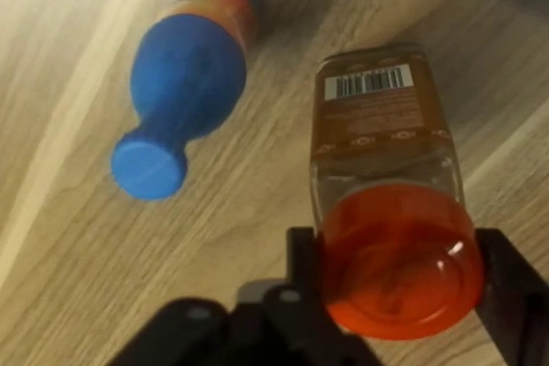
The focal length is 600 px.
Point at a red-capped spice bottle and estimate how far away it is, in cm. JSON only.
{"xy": [402, 268], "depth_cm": 15.1}
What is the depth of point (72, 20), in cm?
23.2
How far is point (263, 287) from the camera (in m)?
0.143
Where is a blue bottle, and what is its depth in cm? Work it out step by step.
Location: (190, 59)
Edge pixels: (132, 68), (236, 103)
Span in pixels = √((236 - 132)² + (103 - 68)²) = 110 px
True span ≈ 3.0 cm
Distance from the camera = focal length · true span / span in pixels = 600 · 3.0 / 110 = 16.4 cm
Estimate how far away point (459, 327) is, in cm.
31.5
